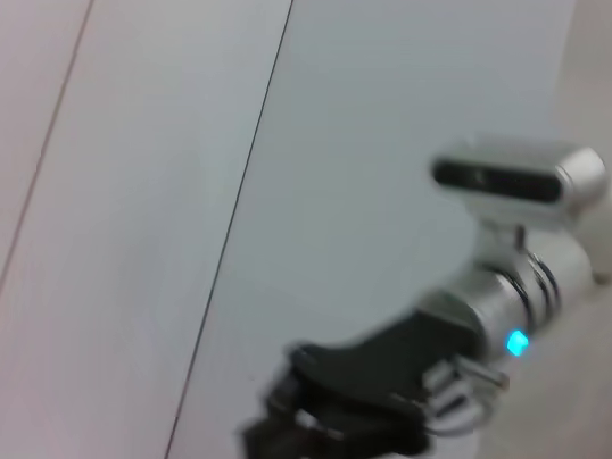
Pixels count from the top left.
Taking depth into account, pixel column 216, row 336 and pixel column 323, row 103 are 37 centimetres apart.
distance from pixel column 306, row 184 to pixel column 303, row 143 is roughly 6 centimetres
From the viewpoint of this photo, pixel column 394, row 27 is 101 centimetres away.
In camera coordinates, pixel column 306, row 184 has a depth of 100 centimetres.
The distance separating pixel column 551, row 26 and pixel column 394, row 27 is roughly 22 centimetres.
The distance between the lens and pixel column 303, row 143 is 101 centimetres.
